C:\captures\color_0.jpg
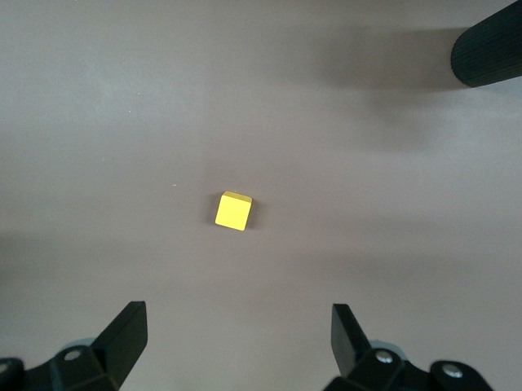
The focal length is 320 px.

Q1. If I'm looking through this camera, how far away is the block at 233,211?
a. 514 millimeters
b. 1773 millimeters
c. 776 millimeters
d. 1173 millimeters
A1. a

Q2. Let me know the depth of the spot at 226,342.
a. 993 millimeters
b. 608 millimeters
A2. b

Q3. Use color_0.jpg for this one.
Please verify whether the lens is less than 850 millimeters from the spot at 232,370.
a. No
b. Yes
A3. b

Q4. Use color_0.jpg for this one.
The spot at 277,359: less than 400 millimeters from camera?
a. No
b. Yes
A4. a

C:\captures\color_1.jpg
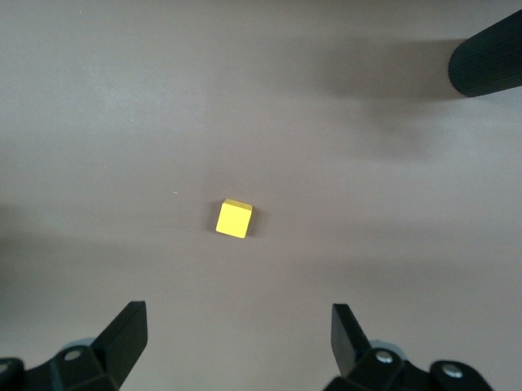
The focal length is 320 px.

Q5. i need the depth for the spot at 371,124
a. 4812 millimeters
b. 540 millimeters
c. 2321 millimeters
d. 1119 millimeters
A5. b

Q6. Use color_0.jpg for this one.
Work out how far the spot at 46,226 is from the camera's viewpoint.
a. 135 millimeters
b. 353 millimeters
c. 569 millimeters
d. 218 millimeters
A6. c

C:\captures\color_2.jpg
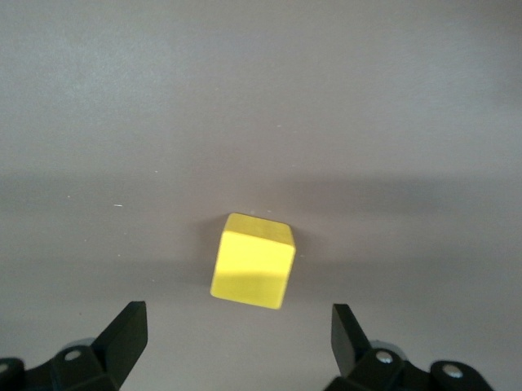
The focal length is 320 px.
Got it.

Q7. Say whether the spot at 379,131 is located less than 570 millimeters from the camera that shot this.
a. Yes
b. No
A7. a

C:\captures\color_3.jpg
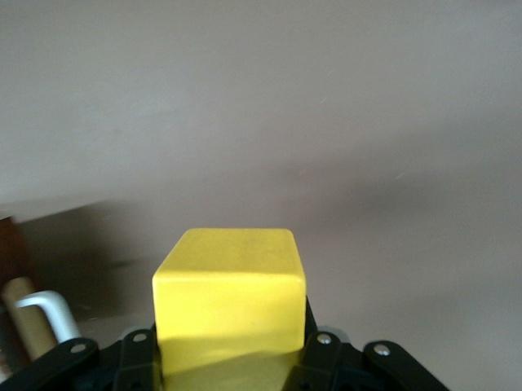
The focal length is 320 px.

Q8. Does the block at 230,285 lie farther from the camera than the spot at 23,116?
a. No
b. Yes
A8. a

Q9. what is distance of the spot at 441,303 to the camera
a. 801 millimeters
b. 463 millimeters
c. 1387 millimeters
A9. b

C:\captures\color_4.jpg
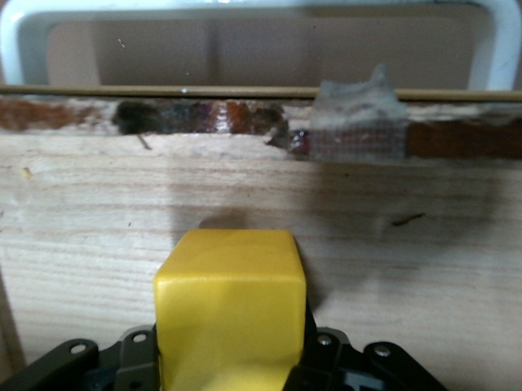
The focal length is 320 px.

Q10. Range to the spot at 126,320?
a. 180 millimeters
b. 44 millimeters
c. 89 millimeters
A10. a

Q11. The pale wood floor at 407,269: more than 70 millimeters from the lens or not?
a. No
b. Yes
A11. b

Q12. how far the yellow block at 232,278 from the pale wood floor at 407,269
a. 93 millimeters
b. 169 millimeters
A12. a

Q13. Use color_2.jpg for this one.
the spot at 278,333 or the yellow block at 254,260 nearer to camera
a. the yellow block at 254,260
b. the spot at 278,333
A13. a

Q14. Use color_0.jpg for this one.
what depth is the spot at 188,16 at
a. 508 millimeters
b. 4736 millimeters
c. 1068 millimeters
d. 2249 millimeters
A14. a

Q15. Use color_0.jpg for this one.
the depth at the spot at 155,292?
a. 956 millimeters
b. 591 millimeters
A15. b

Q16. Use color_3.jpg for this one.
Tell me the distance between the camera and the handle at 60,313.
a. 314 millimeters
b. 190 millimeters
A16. a

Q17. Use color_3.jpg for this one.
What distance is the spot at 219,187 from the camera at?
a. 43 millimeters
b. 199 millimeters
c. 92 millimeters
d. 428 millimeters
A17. d

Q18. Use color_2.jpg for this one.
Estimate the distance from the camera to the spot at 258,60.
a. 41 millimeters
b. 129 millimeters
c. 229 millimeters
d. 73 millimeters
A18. c

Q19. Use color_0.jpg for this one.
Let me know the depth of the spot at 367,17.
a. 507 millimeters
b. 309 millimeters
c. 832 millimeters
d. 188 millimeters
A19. a

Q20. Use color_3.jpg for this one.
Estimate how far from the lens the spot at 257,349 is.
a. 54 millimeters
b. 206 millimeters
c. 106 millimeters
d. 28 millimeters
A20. c

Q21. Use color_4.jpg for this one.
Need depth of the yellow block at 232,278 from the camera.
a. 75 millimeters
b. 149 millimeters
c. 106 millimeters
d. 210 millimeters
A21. c

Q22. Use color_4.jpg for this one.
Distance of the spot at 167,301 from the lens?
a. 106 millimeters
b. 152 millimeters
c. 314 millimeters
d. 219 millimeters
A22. a

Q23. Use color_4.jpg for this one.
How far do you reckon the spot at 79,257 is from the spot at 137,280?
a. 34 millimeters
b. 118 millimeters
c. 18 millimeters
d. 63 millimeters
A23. a

